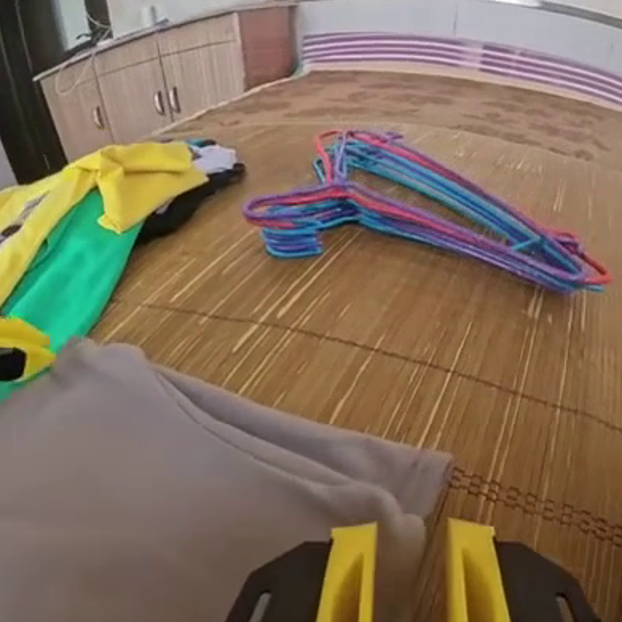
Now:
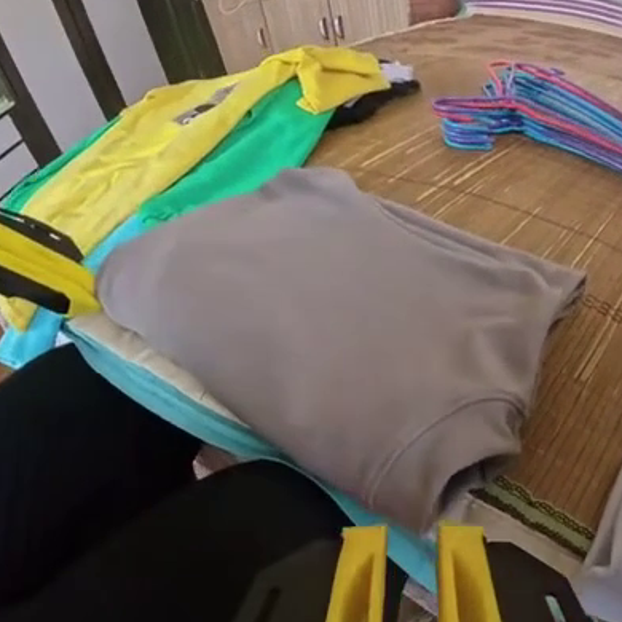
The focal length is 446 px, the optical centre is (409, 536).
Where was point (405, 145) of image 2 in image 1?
[223, 261]
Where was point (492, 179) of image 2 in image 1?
[322, 301]
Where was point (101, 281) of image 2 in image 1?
out of view
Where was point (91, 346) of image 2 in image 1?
out of view
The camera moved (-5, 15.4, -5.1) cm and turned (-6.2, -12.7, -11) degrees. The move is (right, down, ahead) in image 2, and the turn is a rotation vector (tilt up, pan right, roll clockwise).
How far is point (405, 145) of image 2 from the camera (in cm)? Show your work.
Same point in image 1: (223, 261)
Lens distortion: too large to triangulate
Depth ≈ 51.1 cm
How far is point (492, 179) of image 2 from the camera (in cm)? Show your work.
Same point in image 1: (322, 301)
Lens distortion: too large to triangulate
Depth ≈ 45.7 cm
